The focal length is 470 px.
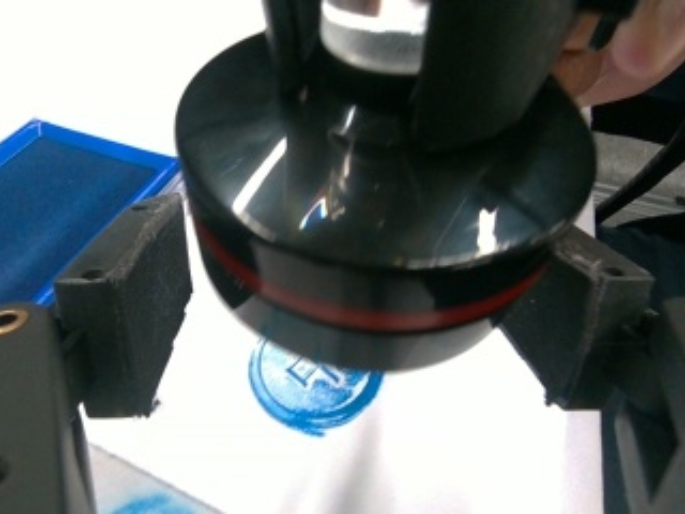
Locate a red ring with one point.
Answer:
(371,315)

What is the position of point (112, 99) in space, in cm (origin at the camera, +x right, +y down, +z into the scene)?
(-13.2, -9.0, 25.6)

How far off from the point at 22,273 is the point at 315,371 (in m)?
0.110

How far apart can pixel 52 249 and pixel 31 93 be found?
15.1 centimetres

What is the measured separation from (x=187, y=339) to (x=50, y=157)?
0.113 meters

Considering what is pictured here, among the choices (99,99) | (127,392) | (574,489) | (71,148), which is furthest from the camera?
(99,99)

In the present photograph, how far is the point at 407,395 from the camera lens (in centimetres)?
15.1

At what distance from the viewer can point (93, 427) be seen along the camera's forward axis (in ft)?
0.450

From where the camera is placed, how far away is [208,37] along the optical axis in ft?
1.020

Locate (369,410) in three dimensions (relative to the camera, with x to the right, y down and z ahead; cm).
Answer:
(0.8, 4.8, 14.7)

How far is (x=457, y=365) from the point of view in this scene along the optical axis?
15.9 cm

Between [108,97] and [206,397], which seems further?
[108,97]

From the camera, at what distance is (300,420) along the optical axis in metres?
0.143

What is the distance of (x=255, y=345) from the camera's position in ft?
0.522

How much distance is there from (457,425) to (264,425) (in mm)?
59

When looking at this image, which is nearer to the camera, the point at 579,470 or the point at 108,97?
the point at 579,470

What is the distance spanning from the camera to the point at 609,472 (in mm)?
140

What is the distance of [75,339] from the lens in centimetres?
6.8
